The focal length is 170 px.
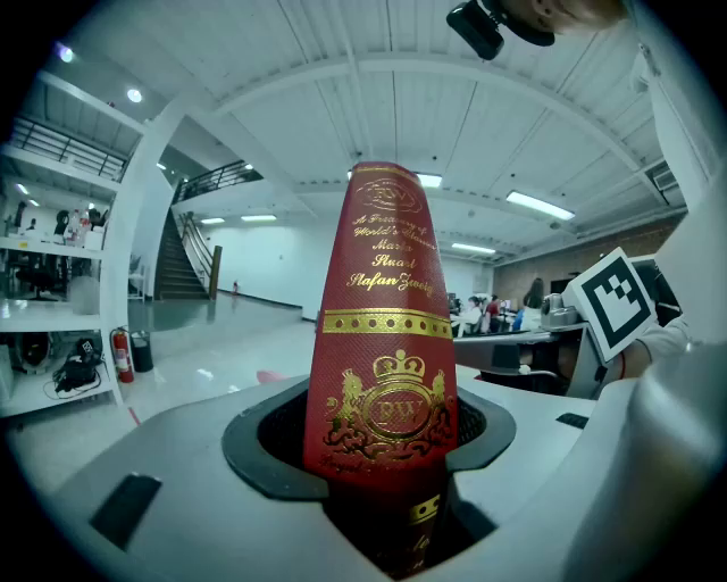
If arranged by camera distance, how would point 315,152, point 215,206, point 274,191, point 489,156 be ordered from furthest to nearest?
point 215,206, point 274,191, point 315,152, point 489,156

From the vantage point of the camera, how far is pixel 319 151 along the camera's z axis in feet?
6.521

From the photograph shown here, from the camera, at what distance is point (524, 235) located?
10.674 feet

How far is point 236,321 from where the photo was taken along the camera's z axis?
2773 millimetres

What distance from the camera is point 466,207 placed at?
9.386 ft

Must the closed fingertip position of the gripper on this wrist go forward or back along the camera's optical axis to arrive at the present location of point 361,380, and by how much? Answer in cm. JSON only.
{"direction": "back", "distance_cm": 4.2}

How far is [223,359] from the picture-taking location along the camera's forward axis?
1497mm

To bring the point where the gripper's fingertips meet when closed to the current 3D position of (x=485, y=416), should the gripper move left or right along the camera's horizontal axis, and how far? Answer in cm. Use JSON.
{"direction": "right", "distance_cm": 5.6}

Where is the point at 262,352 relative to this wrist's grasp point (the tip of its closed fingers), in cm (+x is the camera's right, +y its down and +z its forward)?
(-135.9, 76.8, 184.0)

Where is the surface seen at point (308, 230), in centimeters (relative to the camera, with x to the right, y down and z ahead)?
(-148.9, -150.4, 408.1)

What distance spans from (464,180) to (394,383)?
9.880 ft

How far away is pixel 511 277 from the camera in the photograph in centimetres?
432.8

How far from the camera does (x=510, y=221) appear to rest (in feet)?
9.364

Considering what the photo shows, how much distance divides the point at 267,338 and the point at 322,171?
2839 mm

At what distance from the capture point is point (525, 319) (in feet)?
7.384

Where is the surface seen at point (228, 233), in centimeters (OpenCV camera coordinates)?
(-436.9, -177.1, 441.8)

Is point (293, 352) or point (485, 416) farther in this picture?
point (293, 352)

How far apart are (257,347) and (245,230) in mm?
4026

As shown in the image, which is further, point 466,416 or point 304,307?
point 304,307

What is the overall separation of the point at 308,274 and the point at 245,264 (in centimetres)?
210.0

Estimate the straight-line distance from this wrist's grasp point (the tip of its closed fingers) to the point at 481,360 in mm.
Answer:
102

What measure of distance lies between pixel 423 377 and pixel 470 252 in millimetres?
5828

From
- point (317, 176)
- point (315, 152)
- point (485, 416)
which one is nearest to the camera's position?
point (485, 416)

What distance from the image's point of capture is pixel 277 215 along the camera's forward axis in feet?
13.869

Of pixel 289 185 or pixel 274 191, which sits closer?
pixel 289 185

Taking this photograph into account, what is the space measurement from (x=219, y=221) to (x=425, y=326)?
6546 mm

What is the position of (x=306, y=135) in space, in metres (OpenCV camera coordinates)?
(-0.781, -1.963, 1.684)
